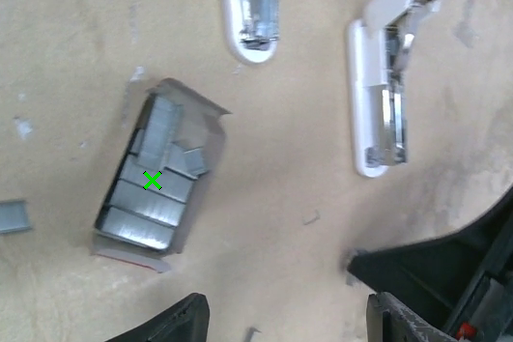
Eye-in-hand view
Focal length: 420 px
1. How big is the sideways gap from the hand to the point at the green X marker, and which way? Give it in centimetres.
Left 7.1 cm.
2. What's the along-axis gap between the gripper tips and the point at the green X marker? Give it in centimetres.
7.2 cm.
